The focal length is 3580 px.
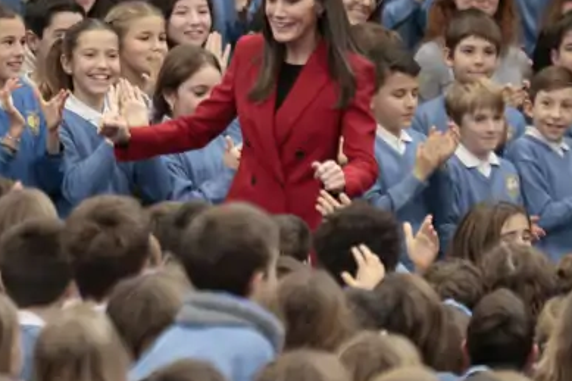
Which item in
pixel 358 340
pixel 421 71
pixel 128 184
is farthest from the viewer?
pixel 421 71

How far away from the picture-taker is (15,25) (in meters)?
11.5

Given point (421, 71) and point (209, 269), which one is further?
point (421, 71)

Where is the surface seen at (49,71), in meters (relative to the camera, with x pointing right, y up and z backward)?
(-0.80, 0.40, -12.11)

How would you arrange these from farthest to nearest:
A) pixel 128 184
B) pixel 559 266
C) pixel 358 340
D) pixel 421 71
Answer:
pixel 421 71 → pixel 128 184 → pixel 559 266 → pixel 358 340

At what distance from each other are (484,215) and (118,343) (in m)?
4.28

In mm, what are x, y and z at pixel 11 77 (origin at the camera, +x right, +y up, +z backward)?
(-897, 369, -11693)

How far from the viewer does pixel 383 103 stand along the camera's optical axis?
12.7 m

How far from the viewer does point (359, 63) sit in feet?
35.6

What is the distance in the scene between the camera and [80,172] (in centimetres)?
1145

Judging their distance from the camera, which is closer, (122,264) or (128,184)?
(122,264)

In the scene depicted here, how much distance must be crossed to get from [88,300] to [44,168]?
11.2 ft

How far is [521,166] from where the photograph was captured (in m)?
13.2

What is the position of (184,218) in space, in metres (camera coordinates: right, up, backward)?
(-0.25, -0.07, -8.94)

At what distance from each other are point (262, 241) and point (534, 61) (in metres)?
7.36

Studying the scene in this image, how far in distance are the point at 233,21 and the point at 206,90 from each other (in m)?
2.97

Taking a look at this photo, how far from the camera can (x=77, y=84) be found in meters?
11.9

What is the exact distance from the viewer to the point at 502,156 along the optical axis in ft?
44.0

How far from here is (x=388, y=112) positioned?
41.6 feet

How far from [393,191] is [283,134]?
1.58 m

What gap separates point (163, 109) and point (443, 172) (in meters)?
1.03

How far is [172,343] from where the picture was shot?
719 centimetres

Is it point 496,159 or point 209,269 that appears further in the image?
point 496,159
